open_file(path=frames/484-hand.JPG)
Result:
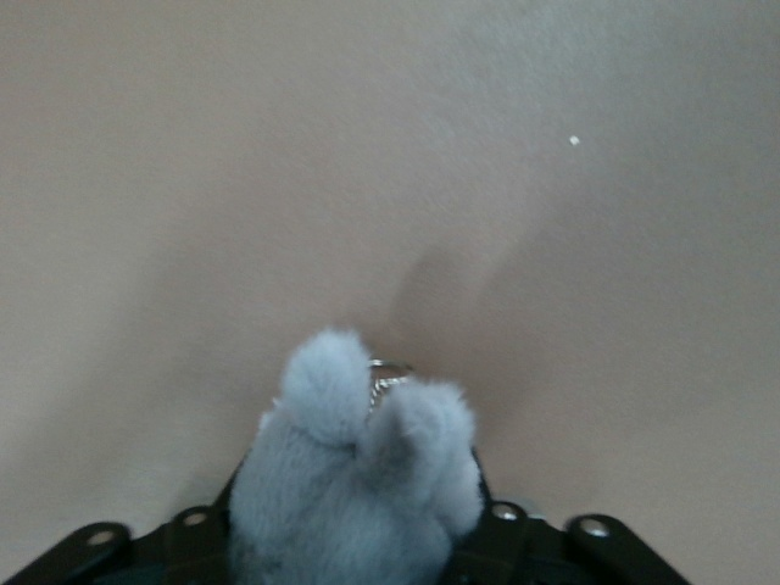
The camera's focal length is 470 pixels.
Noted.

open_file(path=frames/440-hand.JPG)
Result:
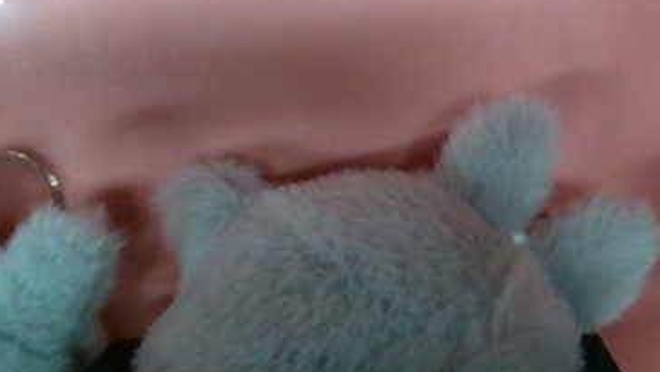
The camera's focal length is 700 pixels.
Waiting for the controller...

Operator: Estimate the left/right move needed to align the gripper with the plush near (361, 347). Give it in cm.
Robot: 0.3 centimetres right
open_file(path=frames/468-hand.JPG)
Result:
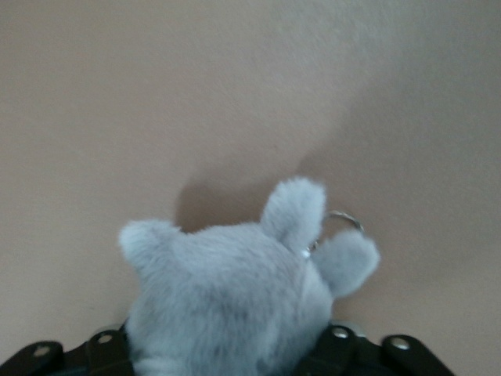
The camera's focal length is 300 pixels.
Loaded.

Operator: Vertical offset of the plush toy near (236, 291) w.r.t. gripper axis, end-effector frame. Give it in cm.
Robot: 2.6 centimetres up
